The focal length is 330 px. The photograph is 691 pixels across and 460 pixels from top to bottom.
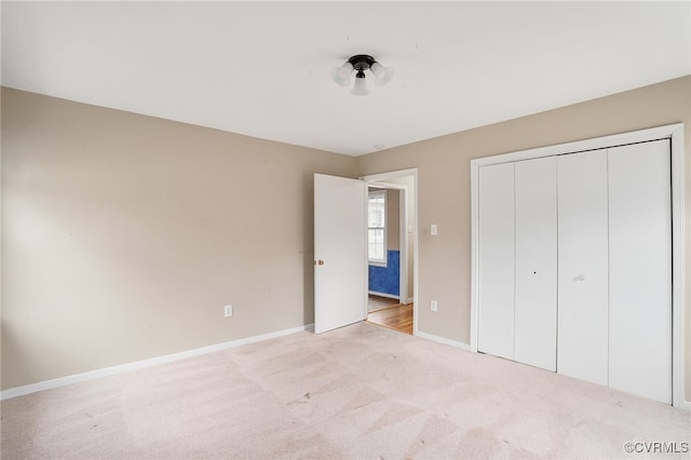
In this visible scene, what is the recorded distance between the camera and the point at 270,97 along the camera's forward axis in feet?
8.66

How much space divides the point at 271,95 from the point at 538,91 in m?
2.09

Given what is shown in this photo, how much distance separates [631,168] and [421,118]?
1711 millimetres

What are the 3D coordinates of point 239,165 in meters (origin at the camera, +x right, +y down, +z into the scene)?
(-1.19, -0.72, 3.63)

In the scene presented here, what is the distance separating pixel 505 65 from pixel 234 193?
2793 mm

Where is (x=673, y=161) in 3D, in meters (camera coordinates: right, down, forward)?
(2.35, -0.49, 2.33)

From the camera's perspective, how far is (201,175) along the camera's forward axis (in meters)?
3.36

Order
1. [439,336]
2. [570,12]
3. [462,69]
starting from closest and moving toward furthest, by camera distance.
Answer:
1. [570,12]
2. [462,69]
3. [439,336]

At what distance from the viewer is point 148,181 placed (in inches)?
120

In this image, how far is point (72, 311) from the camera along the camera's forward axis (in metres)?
2.69

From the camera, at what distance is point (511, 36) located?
5.93 feet

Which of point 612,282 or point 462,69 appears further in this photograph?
point 612,282

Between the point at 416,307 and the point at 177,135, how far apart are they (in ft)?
10.6

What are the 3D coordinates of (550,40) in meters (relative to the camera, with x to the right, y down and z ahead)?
(1.16, -1.08, 1.85)

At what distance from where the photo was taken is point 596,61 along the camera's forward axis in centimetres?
207

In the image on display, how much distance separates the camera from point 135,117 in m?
2.97

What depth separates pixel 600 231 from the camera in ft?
8.75

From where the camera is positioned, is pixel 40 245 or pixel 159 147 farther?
pixel 159 147

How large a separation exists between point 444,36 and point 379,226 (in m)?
4.59

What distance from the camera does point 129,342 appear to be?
294 cm

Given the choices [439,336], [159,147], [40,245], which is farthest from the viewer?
[439,336]

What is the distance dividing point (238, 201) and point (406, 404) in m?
2.61

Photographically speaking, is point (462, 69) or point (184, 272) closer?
point (462, 69)
